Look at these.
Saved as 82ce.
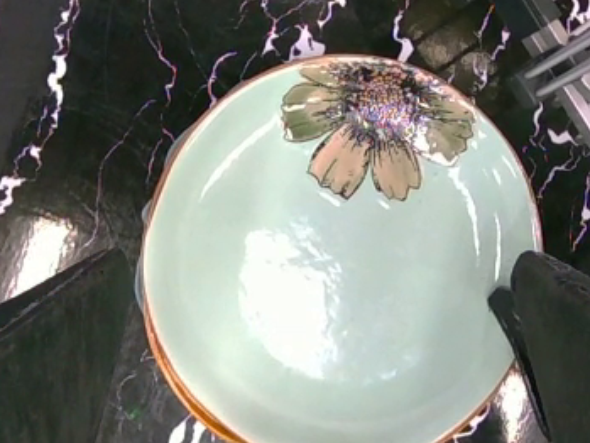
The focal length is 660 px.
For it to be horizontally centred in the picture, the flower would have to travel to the left.
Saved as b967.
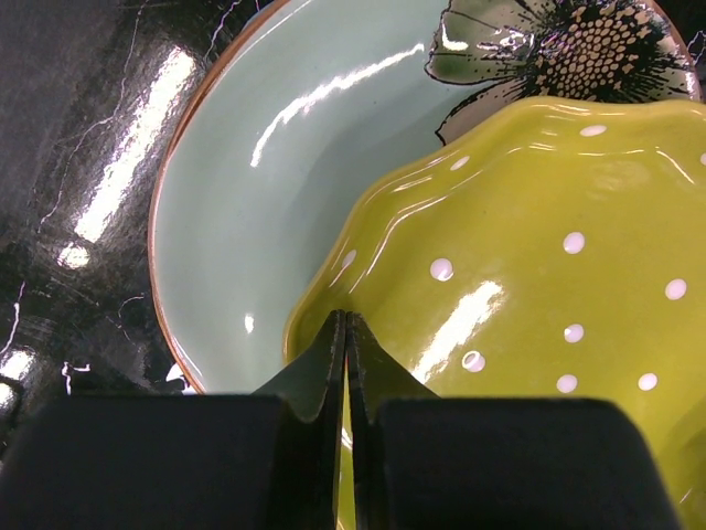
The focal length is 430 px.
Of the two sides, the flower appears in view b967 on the right.
